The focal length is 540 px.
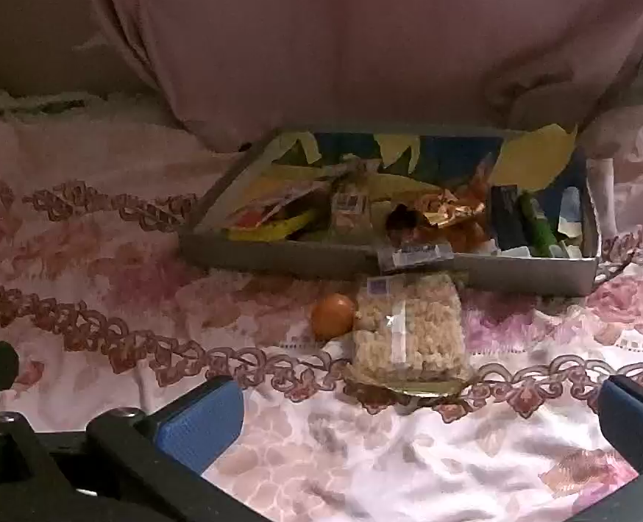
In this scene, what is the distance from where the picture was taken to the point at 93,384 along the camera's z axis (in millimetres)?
364

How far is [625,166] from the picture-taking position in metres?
0.506

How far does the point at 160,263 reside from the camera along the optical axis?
1.610 feet

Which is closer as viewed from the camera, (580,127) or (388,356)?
(388,356)

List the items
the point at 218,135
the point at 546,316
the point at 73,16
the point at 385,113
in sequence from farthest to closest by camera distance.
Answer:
the point at 73,16 → the point at 385,113 → the point at 218,135 → the point at 546,316

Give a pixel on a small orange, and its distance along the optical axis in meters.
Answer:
[334, 315], 0.393 meters

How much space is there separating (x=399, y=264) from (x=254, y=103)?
19.12 inches

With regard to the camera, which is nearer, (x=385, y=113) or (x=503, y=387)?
(x=503, y=387)

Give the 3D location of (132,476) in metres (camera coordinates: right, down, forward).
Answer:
(-0.029, 0.032, 0.075)

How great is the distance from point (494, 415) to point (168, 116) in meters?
0.646

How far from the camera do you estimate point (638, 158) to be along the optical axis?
503 millimetres

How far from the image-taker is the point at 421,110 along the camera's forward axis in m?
0.802

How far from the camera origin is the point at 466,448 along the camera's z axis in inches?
11.67

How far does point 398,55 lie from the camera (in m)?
0.749

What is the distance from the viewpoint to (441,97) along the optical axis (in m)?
0.781

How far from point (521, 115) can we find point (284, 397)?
22.78 inches

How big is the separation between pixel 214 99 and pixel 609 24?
1.778ft

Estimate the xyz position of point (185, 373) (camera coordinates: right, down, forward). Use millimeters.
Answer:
(-96, 77, 370)
